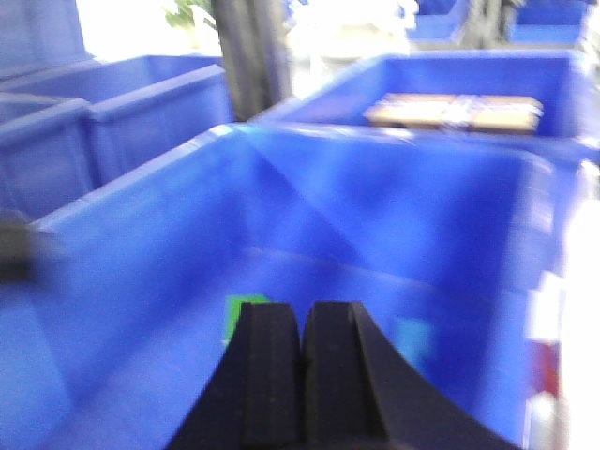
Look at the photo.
distance from camera to the point at [173, 175] (centimetres):
43.3
farther one between the point at [530, 69] and the point at [96, 72]:
point at [96, 72]
the point at [146, 422] camera distance (centimetres):
36.0
range the point at [513, 384] to the point at [173, 175] (centimetres):
32.7
farther of the point at [386, 233] and the point at [402, 101]:
point at [402, 101]
the point at [513, 384] depth from viewpoint (centimetres):
21.5
